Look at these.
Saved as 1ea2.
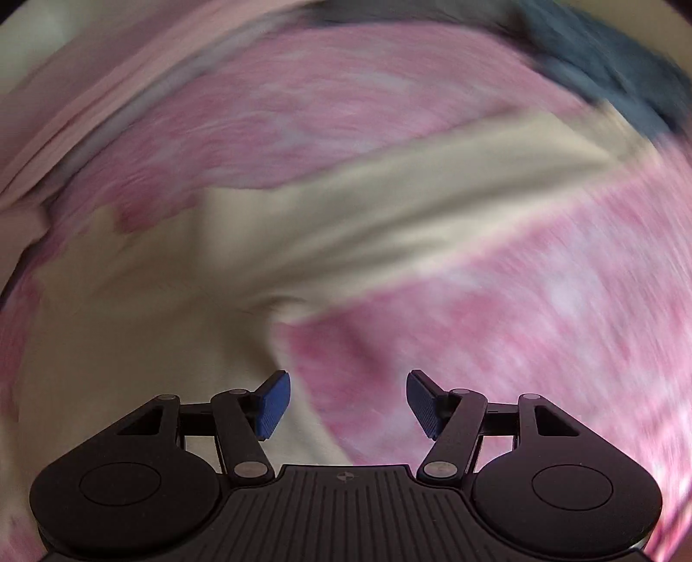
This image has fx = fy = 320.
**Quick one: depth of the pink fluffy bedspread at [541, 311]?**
19.5 centimeters.

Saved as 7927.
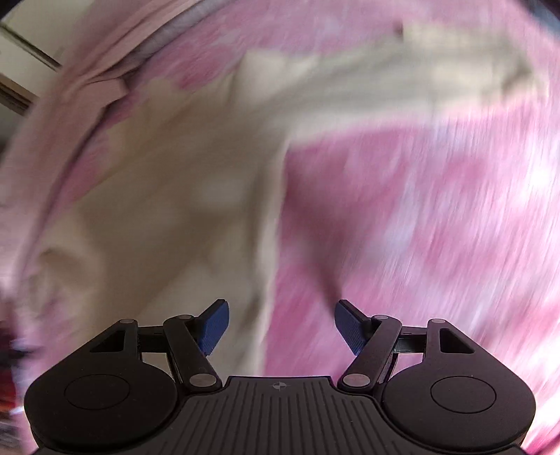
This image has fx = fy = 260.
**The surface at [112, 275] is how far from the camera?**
25.5 centimeters.

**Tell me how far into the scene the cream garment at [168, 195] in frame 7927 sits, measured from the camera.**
25.4 centimeters.

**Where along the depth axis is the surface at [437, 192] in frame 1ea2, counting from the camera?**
25.8 centimeters.

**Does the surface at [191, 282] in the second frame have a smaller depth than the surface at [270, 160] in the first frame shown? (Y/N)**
Y.

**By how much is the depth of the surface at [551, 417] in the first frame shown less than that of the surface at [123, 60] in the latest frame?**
34.0 centimeters.

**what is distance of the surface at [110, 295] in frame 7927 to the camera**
24.9 centimeters.

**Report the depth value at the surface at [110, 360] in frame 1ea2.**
24.9 centimeters.

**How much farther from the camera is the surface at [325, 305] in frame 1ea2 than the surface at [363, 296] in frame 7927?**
7.9 centimeters.

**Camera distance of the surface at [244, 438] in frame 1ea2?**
6.8 centimeters.

